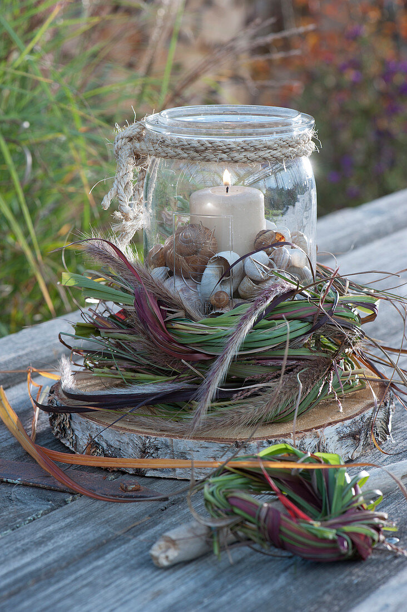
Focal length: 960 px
> Need to know the nearer one: the jute rope or the small grass wreath near (x=302, y=507).
The small grass wreath.
> How far does the woven grass wreath near (x=217, y=348) extend at its longest?
10.0 inches.
> need width of the lit candle near (x=232, y=213)
2.3 inches.
